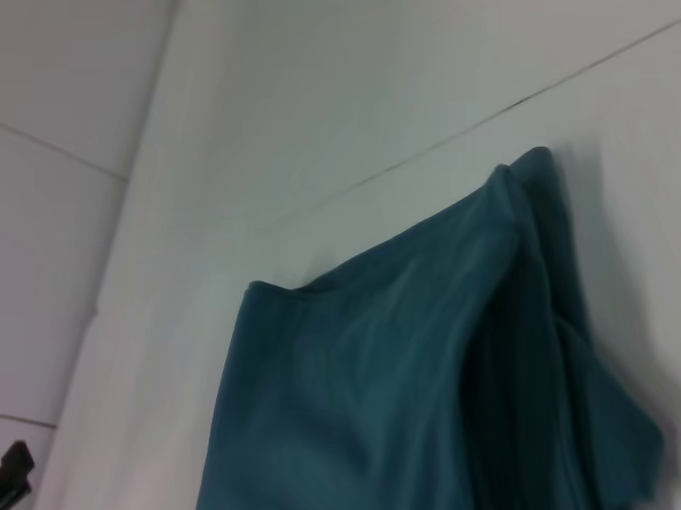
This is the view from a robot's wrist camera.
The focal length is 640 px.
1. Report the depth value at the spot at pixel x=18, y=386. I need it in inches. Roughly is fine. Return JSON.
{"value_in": 33}
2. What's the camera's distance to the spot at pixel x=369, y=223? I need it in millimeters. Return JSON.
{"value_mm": 488}
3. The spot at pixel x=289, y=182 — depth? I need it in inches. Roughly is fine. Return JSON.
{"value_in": 24}
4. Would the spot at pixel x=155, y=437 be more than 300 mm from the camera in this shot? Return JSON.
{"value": true}
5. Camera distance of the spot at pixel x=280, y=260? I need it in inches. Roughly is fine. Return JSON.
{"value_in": 23}
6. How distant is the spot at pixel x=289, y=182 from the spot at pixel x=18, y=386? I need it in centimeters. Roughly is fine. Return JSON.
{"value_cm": 49}
